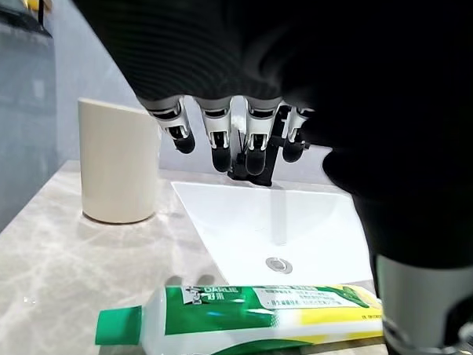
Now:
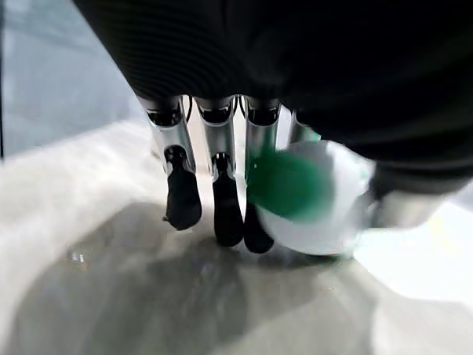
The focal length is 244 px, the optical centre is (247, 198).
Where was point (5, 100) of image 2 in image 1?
out of view
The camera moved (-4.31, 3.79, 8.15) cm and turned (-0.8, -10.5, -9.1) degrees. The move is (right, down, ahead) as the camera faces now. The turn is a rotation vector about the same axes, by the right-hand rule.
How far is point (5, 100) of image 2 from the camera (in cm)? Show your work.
In image 1: out of view, so can't triangulate
Estimated depth ≈ 36.6 cm
